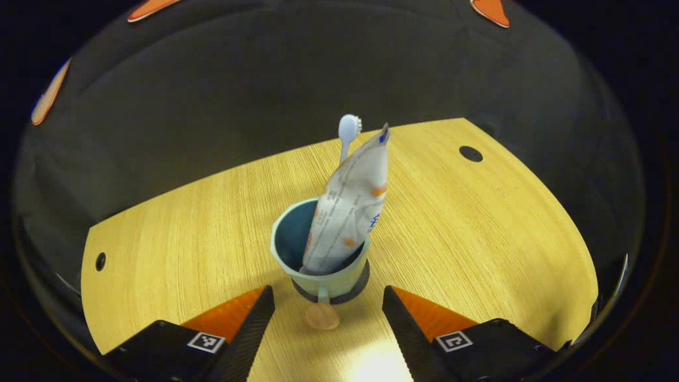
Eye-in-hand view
The surface at 292,306 sits 21.7 centimeters from the camera.
From where the picture was taken, the surface at 467,234 is about 27.0 centimeters away.
In this photo, of the dark round coaster at 364,281 and the wooden desktop at 467,225, the one closer to the camera is the dark round coaster.
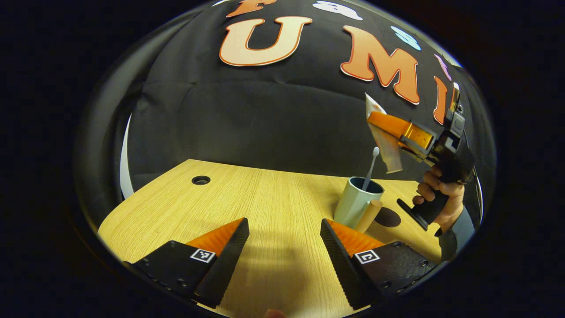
The surface at 367,225 sits 21.3 centimeters from the camera.
From where the picture was taken, the toothbrush at 369,175 is about 25.9 centimeters away.
In this photo, of the wooden counter at 265,198 and the cup at 353,205, the one closer to the camera is the cup.
